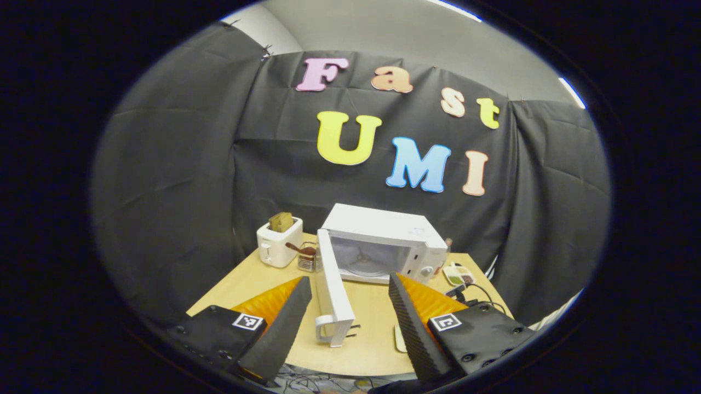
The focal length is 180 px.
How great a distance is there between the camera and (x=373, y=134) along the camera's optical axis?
2.985 ft

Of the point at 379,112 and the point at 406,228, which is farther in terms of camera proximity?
the point at 379,112

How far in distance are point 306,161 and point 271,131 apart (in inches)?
11.73

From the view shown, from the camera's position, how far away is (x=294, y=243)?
700 millimetres

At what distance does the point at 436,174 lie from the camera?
940 mm

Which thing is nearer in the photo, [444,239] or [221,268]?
[221,268]

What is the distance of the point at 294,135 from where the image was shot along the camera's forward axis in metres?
0.877

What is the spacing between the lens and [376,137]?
0.916 metres

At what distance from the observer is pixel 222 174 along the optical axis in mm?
772

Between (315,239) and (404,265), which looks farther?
(315,239)

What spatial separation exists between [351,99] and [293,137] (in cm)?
41.9

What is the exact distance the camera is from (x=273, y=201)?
953 millimetres

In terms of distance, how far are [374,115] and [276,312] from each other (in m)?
1.043

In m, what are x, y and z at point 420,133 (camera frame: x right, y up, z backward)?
(0.409, 0.453, -0.894)

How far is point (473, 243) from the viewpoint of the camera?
99.4 cm

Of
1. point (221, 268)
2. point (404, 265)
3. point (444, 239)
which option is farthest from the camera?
point (444, 239)

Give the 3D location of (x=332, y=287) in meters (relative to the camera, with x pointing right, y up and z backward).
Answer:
(-0.036, -0.192, -0.307)

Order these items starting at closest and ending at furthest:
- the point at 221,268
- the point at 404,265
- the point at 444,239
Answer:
the point at 404,265
the point at 221,268
the point at 444,239

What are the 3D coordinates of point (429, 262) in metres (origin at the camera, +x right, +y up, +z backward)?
(0.281, -0.249, -0.545)

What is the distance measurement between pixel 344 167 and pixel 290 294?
889 millimetres

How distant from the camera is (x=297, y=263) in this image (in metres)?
0.695

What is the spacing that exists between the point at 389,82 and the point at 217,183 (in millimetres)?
1209

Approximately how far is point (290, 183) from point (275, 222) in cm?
35.0
